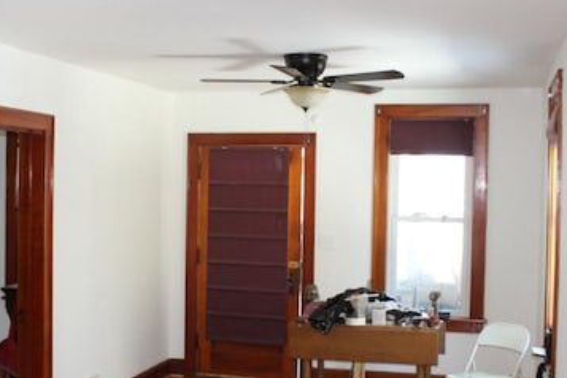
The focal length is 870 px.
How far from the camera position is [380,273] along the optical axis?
7200 millimetres

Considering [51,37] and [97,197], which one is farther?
[97,197]

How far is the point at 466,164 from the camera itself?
23.5 ft

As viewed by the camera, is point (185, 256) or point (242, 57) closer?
point (242, 57)

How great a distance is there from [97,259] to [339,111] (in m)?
2.40

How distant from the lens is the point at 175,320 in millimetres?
7626

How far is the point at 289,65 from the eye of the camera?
544 cm

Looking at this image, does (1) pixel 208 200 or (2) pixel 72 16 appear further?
(1) pixel 208 200

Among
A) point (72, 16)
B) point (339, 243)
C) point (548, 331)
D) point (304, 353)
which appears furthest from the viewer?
point (339, 243)

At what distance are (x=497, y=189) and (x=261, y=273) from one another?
2062mm

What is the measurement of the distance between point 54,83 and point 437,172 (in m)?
3.22

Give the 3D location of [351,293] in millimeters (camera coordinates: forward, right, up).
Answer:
(6445, 505, -771)

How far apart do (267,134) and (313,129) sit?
1.30 ft

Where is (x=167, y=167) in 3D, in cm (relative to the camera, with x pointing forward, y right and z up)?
(760, -101, 19)

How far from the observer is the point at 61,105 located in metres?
5.69

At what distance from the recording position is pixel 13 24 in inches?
177

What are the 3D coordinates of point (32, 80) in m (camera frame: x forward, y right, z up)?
(5.36, -1.55, 0.67)

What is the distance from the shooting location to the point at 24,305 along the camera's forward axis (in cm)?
546

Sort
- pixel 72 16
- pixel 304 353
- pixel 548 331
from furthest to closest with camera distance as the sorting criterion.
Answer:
pixel 304 353 > pixel 548 331 > pixel 72 16

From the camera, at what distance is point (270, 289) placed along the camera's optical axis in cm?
738

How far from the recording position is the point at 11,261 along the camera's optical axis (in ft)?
25.7

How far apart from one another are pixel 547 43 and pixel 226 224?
335cm

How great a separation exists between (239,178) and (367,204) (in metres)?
1.12
